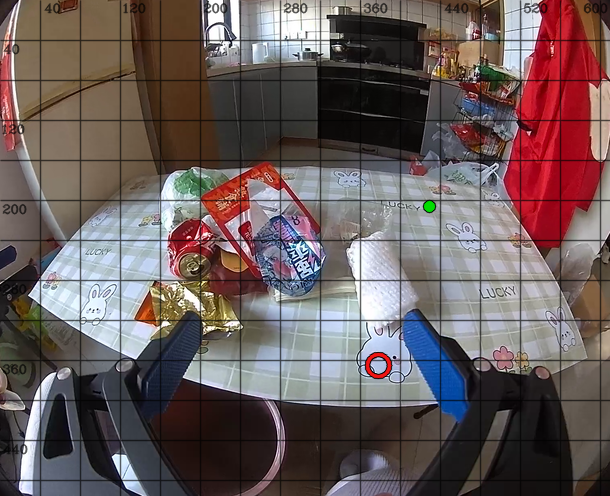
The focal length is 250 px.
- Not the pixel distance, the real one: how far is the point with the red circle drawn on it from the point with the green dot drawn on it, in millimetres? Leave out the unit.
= 400
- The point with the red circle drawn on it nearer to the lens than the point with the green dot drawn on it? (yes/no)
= yes
